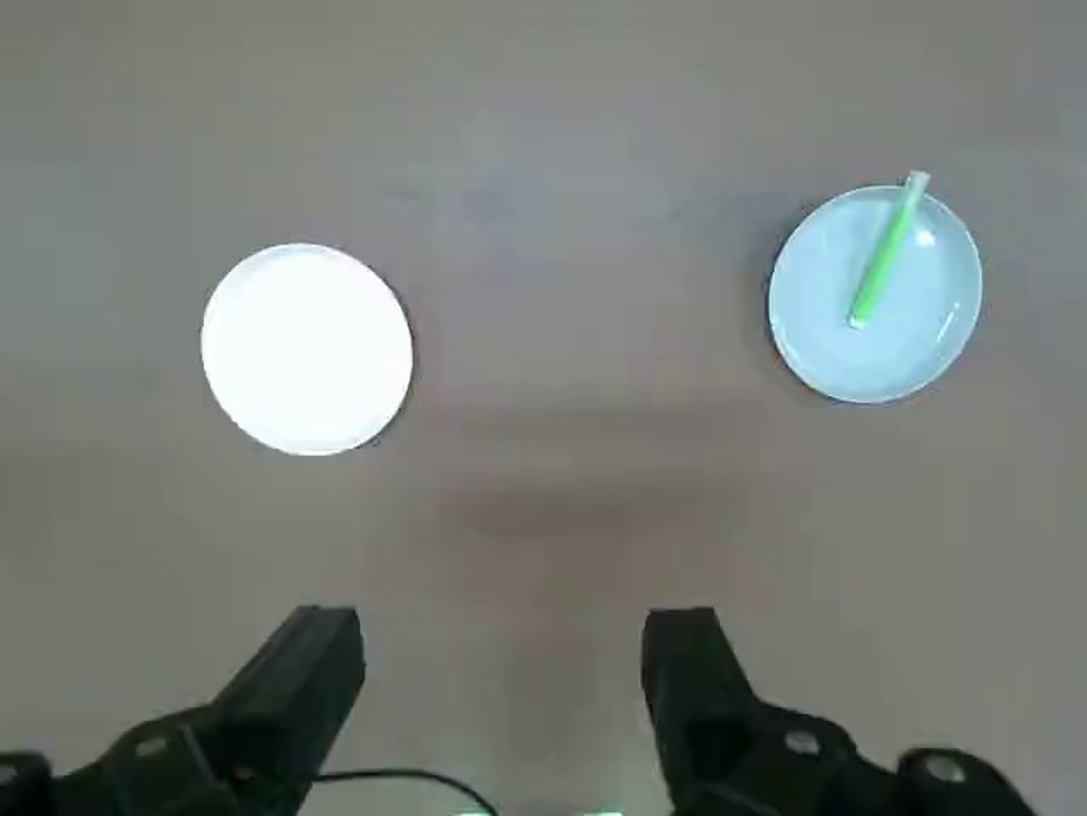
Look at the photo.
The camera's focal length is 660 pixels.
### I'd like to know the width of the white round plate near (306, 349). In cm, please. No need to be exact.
About 19 cm.

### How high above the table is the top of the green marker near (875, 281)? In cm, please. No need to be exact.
Its top is 3 cm up.

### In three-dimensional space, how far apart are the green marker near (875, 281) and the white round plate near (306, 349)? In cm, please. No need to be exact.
They're about 50 cm apart.

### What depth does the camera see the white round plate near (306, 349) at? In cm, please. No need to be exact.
It's 58 cm away.

